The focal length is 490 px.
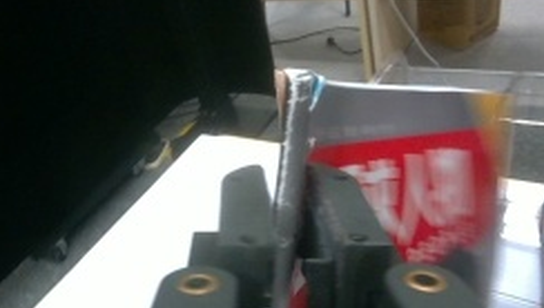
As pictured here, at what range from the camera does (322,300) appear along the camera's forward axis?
0.268 ft

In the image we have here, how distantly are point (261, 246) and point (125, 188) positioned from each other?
1594 mm

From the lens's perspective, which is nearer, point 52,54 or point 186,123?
point 52,54

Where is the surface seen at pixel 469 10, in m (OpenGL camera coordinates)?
(0.712, 0.521, -1.827)

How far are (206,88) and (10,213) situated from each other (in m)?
0.738

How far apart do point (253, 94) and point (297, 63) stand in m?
0.410

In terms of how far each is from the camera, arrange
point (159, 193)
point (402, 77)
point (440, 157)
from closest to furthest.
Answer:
point (440, 157) < point (159, 193) < point (402, 77)

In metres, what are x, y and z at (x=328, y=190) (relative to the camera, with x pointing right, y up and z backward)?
(0.011, -0.007, -0.094)

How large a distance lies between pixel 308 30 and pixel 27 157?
148.2cm

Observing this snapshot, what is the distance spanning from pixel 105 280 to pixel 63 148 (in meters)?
1.013

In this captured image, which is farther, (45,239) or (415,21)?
(415,21)

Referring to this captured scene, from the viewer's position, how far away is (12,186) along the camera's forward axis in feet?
4.037

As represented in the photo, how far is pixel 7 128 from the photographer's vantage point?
3.915 feet

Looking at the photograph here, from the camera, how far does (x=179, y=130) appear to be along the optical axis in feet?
5.774

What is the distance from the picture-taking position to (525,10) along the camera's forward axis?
2.038m

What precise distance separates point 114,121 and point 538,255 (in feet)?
4.408

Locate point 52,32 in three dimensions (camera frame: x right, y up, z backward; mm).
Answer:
(-583, 322, -1260)

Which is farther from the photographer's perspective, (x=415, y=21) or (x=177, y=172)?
(x=415, y=21)

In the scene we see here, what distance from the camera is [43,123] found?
4.206ft

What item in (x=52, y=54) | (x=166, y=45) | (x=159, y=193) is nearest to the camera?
(x=159, y=193)

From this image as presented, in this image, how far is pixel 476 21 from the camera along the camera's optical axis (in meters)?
1.882

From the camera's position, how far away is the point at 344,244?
0.246 ft

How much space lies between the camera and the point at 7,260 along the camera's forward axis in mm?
1250
